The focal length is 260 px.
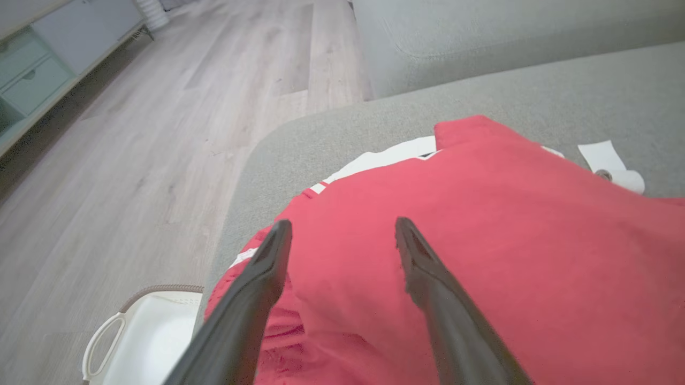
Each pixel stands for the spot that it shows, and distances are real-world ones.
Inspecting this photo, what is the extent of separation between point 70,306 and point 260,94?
1024 mm

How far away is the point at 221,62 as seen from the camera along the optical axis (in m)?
1.53

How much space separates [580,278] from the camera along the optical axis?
0.09 meters

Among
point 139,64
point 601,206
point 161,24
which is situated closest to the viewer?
point 601,206

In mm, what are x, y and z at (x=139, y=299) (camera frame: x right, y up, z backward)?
(-404, -190, -507)

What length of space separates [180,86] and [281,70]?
641 millimetres

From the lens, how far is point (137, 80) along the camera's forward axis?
169.4 centimetres

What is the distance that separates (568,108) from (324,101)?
35.72 inches

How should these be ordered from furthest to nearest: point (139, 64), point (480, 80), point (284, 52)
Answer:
1. point (139, 64)
2. point (284, 52)
3. point (480, 80)

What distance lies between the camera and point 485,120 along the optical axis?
0.15 m

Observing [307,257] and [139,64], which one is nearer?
[307,257]

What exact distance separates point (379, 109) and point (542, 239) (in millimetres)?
273

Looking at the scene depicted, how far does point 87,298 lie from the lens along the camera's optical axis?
72.7 centimetres

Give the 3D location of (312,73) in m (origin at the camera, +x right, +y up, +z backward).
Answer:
(-0.139, 0.608, -1.207)

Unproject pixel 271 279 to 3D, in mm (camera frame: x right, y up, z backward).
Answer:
(-21, -23, -78)

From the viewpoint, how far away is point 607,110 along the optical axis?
0.767 feet

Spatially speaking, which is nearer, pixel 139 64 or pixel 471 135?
pixel 471 135

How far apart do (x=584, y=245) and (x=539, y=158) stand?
51 millimetres

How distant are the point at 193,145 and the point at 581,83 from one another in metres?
1.19

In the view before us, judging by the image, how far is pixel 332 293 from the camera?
115 millimetres

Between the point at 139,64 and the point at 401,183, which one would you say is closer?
the point at 401,183

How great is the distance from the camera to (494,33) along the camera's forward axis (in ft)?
1.43

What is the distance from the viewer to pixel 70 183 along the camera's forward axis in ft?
3.66
